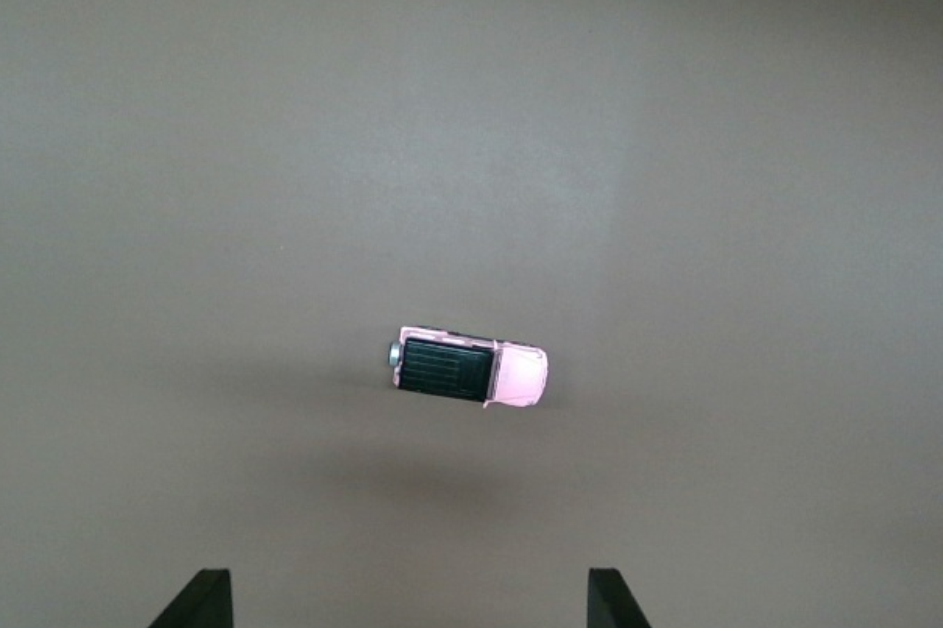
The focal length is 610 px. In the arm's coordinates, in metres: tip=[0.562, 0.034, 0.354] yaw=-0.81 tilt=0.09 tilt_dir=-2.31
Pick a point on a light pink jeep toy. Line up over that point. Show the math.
Light pink jeep toy: pixel (435, 362)
Where the gripper would land: (433, 364)
Gap right in the image ≈ 0.001 m
Gap up in the image ≈ 0.001 m
Image right, in the arm's axes = (cos(yaw), sin(yaw)) = (cos(-0.81), sin(-0.81)) = (0.689, -0.724)
Image up, in the arm's axes = (-sin(yaw), cos(yaw)) = (0.724, 0.689)
Move = gap right × image right + gap up × image up = 0.001 × (0.689, -0.724) + 0.001 × (0.724, 0.689) = (0.001, 0.000) m
Goal = tip + move = (0.562, 0.034) + (0.001, 0.000) = (0.563, 0.034) m
Distance to move = √(0.001² + 0.000²) = 0.001 m
Lined up already (within 0.02 m)? 0.001 < 0.02, so yes
